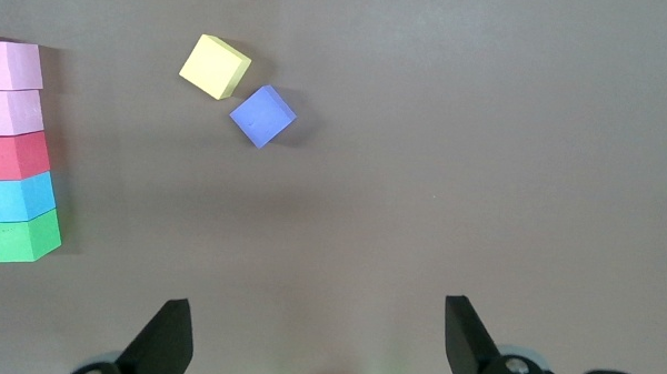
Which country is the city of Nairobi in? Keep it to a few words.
Kenya
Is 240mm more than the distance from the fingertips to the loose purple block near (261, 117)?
nope
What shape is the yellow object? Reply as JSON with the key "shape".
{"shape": "cube"}
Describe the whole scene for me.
Several coloured blocks sit on a plain grey surface, seen from above. A row of them runs along the left edge, while two more lie apart from it near the top. Two dark gripper fingers reach in from the bottom of the view.
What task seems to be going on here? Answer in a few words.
Arranging or stacking coloured blocks
